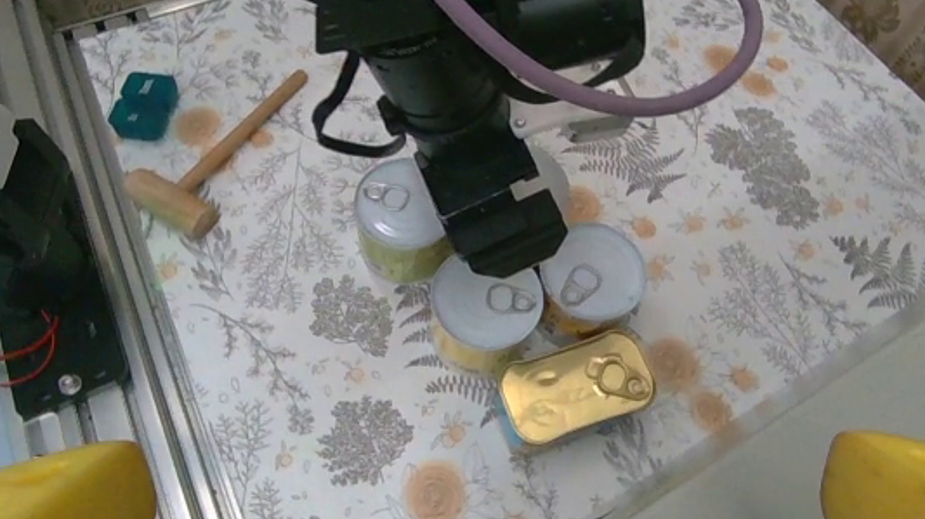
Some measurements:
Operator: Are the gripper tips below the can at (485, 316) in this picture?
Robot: yes
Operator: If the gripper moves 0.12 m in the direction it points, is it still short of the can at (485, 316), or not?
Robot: yes
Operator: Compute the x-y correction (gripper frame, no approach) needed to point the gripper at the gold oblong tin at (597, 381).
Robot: right 0.077 m, then down 0.213 m
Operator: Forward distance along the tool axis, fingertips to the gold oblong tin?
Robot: 0.281 m
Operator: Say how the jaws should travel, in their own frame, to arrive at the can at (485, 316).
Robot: right 0.004 m, then down 0.179 m, then forward 0.304 m
